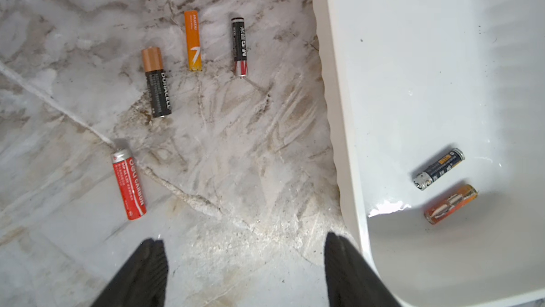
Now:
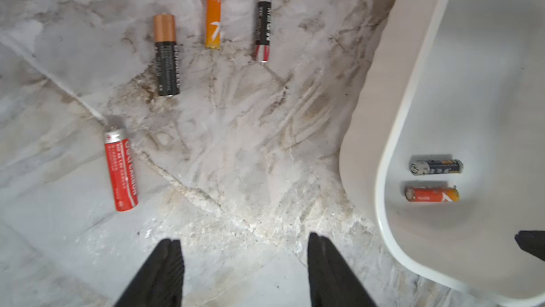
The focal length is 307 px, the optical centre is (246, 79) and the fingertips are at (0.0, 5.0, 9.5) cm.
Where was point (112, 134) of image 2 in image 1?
[117, 155]
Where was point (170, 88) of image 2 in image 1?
[161, 110]
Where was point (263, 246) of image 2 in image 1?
[264, 244]
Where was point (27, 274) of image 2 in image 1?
[64, 278]
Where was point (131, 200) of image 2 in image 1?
[139, 209]
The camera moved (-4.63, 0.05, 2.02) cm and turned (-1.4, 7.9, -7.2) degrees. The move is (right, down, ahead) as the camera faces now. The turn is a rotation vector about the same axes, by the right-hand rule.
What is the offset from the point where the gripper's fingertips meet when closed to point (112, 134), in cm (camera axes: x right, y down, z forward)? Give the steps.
Same point in image 1: (117, 155)
Lens distortion: small
Without the rotation = (117, 155) rotated by (1.4, -7.9, 7.2) degrees = (56, 132)
Parallax in x = 56 - 112 = -56 px
Pixels from centre = 56 - 246 = -190 px
Depth = (focal length * move right - pixels from centre * move ahead) / parallax = (307 * (-4.63) - (-190) * 2.02) / (-56) = (-1421.41 - (-383.8)) / (-56) = -1037.61 / (-56) = 18.5 cm
Right of the camera ≈ -8.1 cm
Down from the camera ≈ 3.1 cm
From the fingertips = (right, down, depth) - fingertips = (-8.1, 3.1, 18.5) - (0.0, 5.0, 9.5) = (-8.1, -1.9, 9.0) cm
Would closing now pinch that exact spot? no
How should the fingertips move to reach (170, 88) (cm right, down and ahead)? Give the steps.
Same point in image 1: (161, 110)
Lens distortion: small
Without the rotation = (161, 110) rotated by (1.4, -7.9, 7.2) degrees = (111, 90)
Parallax in x = 111 - 170 = -59 px
Pixels from centre = 111 - 246 = -135 px
Depth = (focal length * move right - pixels from centre * move ahead) / parallax = (307 * (-4.63) - (-135) * 2.02) / (-59) = (-1421.41 - (-272.7)) / (-59) = -1148.71 / (-59) = 19.5 cm
Right of the camera = (x - centre x) * depth / focal length = (170 - 246) * 19.5 / 307 = -4.8 cm
Down from the camera = (y - centre y) * depth / focal length = (88 - 79) * 19.5 / 307 = 0.6 cm
From the fingertips = (right, down, depth) - fingertips = (-4.8, 0.6, 19.5) - (0.0, 5.0, 9.5) = (-4.8, -4.4, 10.0) cm
Would closing now pinch that exact spot? no
